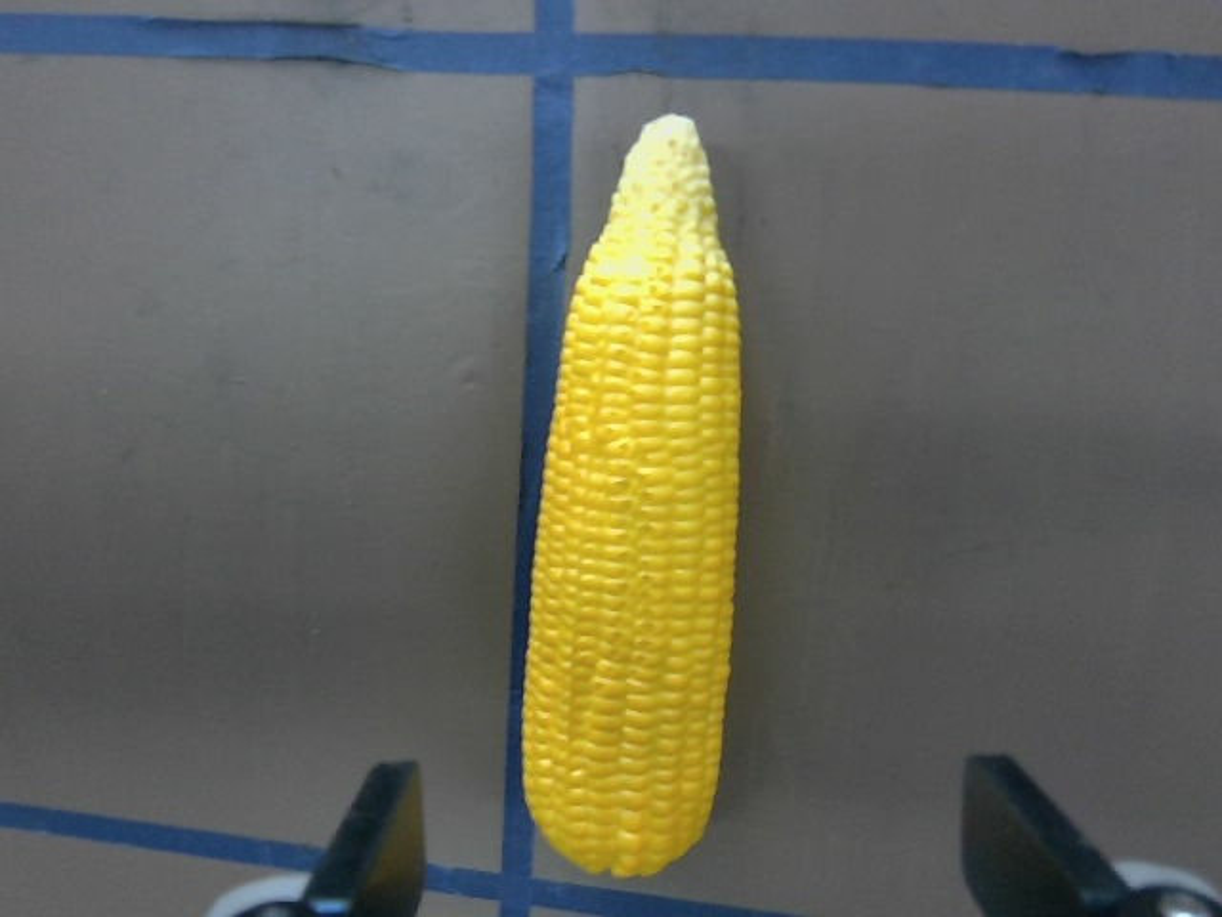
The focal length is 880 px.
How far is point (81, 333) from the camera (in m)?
0.253
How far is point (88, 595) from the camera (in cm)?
27.0
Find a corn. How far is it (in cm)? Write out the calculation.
Location: (638, 514)
Opposite edges: (612, 871), (668, 114)
Apparent size = √((668 − 612)² + (871 − 114)²) = 759 px
Actual size ≈ 18.1 cm
Distance from the camera = focal length × actual size ÷ apparent size = 880 × 18.1 ÷ 759 = 21.0 cm
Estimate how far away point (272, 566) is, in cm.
26.0
